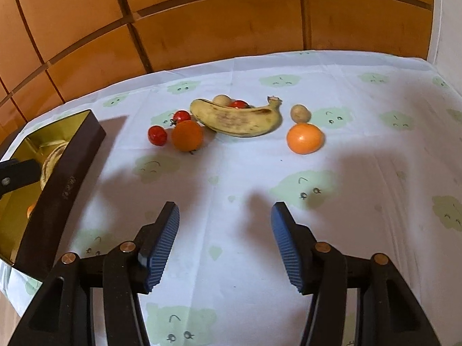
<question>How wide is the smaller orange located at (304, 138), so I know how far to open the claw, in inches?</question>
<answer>1.4</answer>
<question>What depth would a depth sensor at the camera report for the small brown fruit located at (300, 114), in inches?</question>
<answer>9.7</answer>
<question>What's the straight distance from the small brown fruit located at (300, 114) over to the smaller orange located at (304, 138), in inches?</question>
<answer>2.0</answer>
